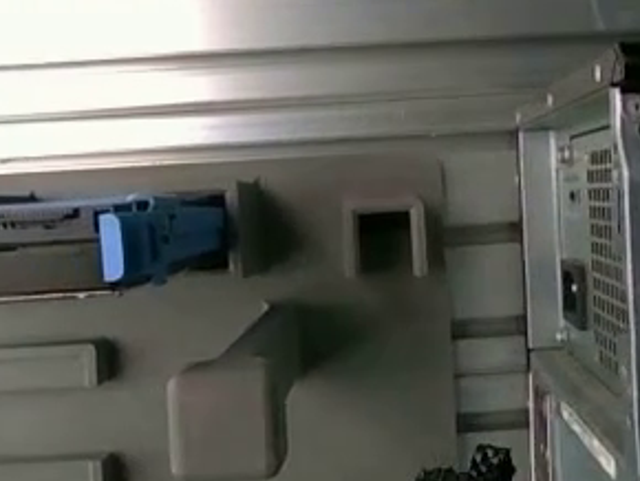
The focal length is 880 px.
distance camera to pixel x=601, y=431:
9.4 in
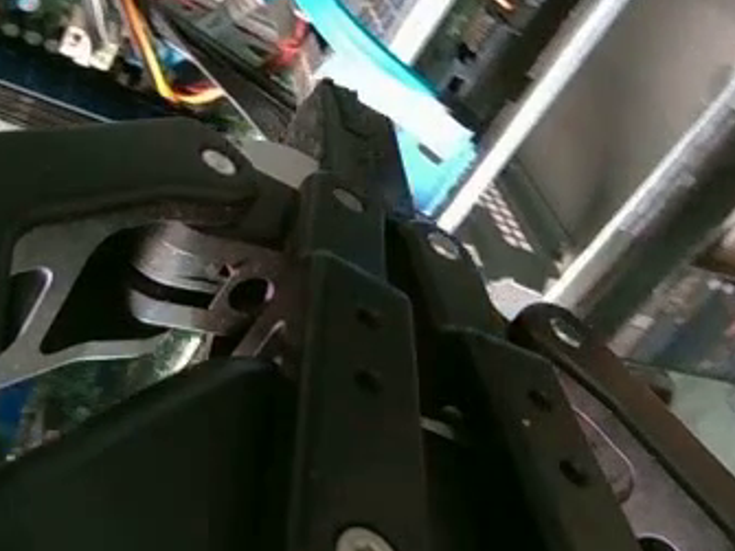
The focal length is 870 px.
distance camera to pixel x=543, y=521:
3.2 in
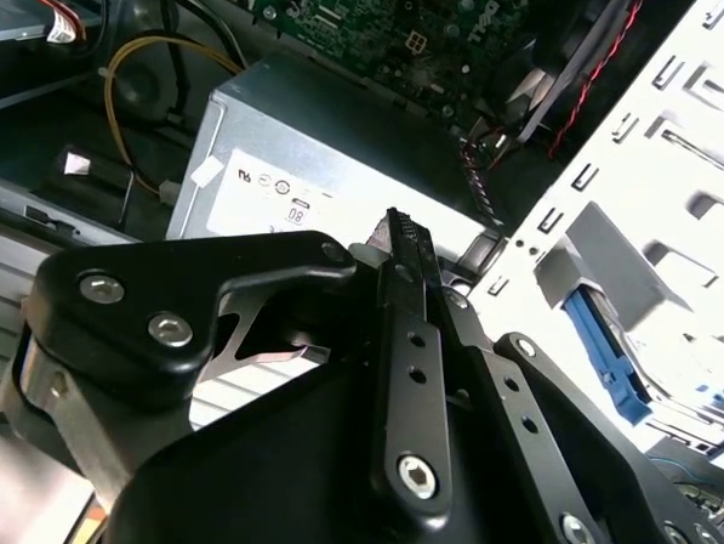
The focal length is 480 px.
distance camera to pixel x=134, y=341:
2.7 in
